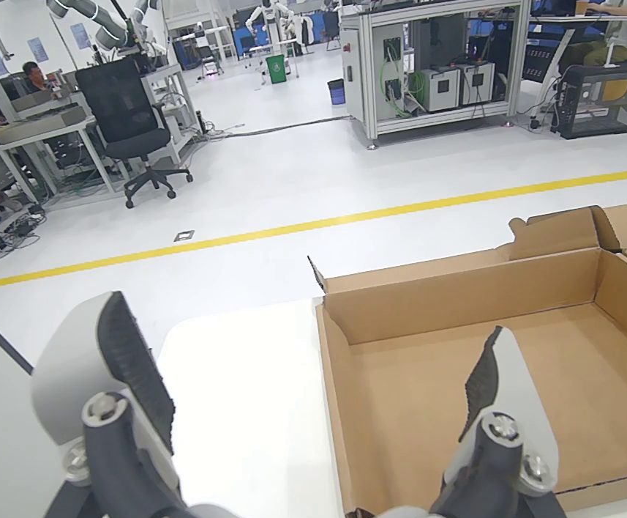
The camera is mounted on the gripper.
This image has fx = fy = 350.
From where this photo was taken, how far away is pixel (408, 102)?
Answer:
Pixel (408, 102) is at a depth of 304.5 centimeters.
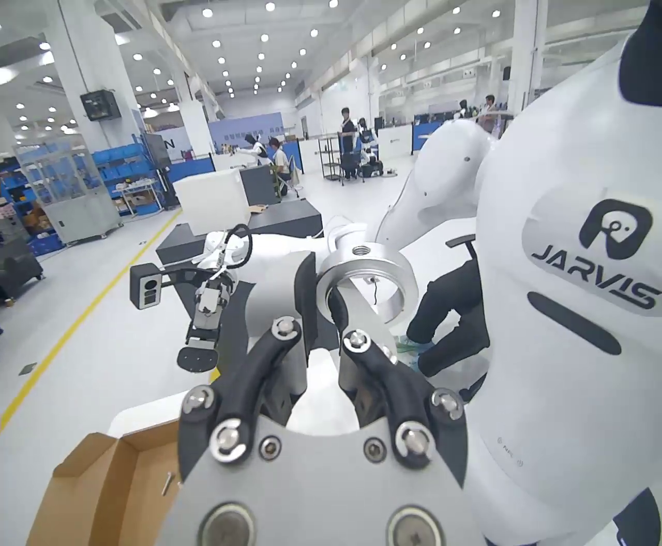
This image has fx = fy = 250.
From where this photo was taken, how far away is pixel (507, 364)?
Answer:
Pixel (507, 364) is at a depth of 27.2 centimeters.
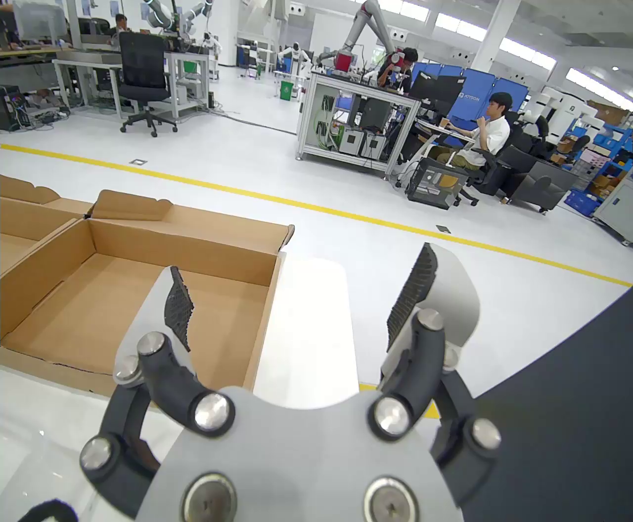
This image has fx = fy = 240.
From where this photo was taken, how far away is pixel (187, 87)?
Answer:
Pixel (187, 87) is at a depth of 331.4 centimeters.
